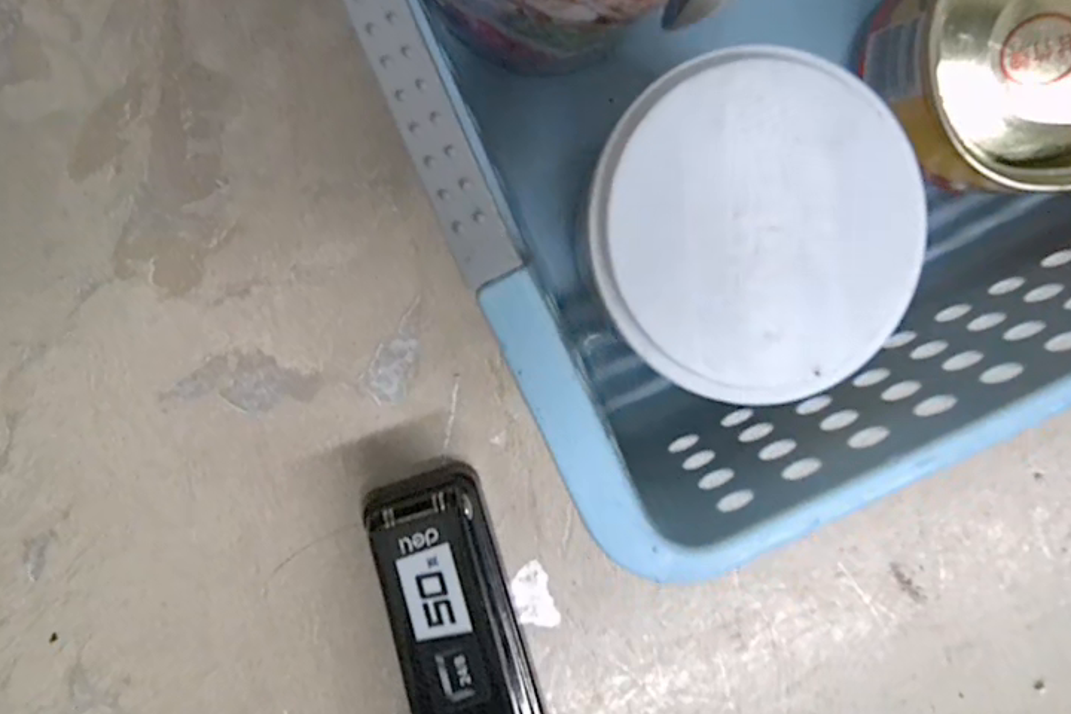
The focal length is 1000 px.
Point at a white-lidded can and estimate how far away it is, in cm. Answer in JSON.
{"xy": [760, 188], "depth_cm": 19.2}
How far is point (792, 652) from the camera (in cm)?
27.5
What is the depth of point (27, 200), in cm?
26.4
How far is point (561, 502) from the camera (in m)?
0.27
